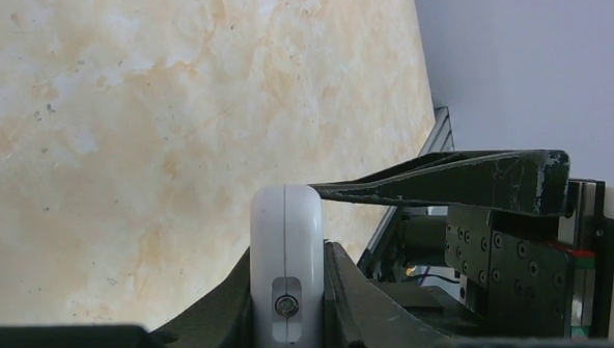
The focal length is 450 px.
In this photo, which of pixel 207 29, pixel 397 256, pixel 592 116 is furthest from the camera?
pixel 592 116

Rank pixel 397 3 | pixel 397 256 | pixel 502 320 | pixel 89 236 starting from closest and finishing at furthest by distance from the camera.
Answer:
pixel 502 320 < pixel 89 236 < pixel 397 256 < pixel 397 3

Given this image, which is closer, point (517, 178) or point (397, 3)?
point (517, 178)

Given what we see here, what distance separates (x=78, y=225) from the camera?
208mm

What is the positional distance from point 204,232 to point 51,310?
0.334ft

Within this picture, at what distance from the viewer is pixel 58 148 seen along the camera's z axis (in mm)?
201

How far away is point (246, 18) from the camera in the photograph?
322 millimetres

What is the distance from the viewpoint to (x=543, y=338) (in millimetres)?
156

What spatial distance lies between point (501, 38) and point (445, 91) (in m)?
0.12

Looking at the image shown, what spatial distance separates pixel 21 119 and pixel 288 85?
0.702 ft

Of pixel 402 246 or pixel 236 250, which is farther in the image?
pixel 402 246

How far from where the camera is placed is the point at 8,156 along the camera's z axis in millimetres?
183

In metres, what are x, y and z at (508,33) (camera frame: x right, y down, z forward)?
(0.300, -0.208, 0.680)

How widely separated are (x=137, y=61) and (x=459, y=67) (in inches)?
24.07

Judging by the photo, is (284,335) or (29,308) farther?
(29,308)

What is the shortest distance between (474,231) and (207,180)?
0.16m

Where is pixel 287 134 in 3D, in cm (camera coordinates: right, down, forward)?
(-1.6, -3.1, 36.3)

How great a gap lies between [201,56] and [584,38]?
59.0 centimetres

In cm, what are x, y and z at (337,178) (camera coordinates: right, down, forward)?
(2.9, 0.4, 43.5)

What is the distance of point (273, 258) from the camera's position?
0.332 ft

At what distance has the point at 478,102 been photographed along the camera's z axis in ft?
2.47

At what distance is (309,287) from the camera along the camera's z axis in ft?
0.33

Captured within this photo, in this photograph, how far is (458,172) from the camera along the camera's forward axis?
17.5cm
